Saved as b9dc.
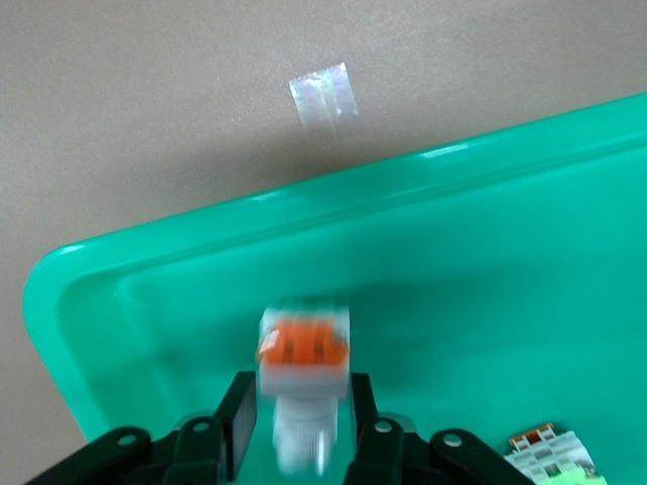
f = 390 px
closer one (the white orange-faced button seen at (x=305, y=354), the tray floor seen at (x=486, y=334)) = the white orange-faced button
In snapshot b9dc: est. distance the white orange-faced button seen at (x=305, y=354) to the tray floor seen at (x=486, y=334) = 9.4 cm
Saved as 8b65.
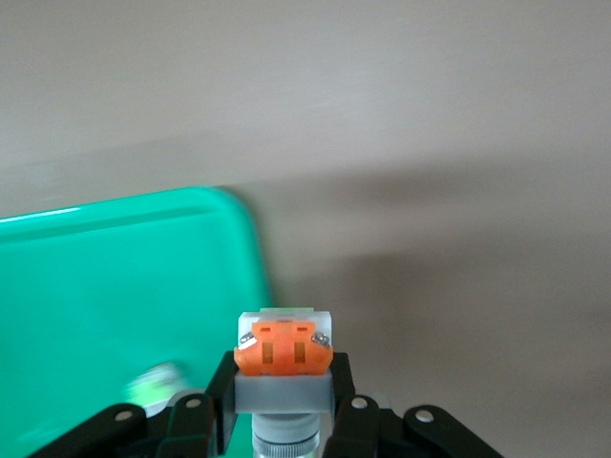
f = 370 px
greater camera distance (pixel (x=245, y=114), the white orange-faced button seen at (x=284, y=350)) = pixel (x=245, y=114)
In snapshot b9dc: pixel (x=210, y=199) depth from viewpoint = 17.7 cm
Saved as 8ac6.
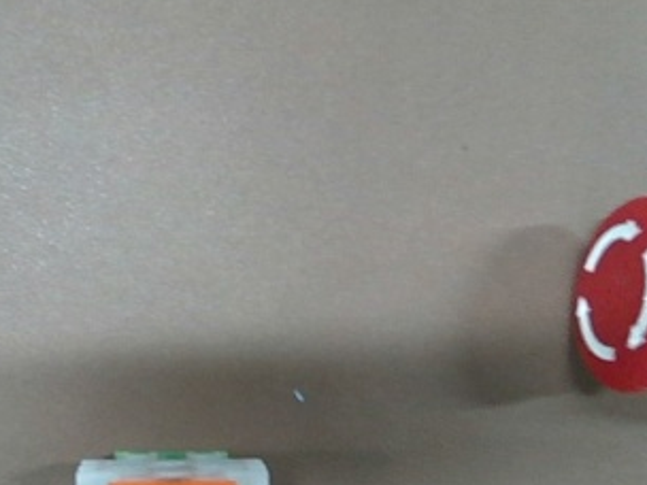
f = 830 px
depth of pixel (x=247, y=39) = 17.9 cm
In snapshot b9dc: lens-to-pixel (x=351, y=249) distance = 18.1 cm
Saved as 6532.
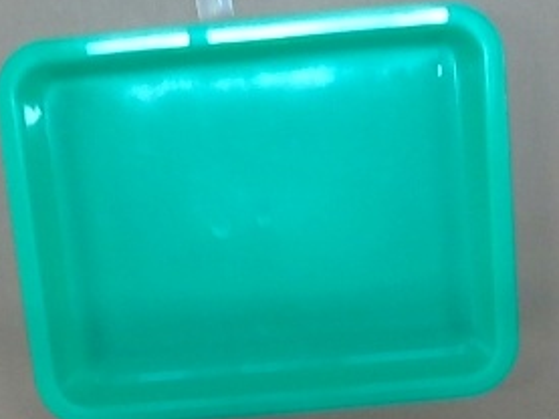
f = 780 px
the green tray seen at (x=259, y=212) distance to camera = 54.7 cm
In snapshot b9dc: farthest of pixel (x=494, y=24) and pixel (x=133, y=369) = pixel (x=133, y=369)
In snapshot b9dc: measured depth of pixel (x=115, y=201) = 17.9 cm
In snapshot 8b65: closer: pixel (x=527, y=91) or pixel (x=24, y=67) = pixel (x=527, y=91)
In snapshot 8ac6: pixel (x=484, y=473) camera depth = 18.3 cm
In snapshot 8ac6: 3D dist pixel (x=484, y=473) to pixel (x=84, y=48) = 12.6 cm
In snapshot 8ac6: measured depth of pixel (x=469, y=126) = 18.7 cm
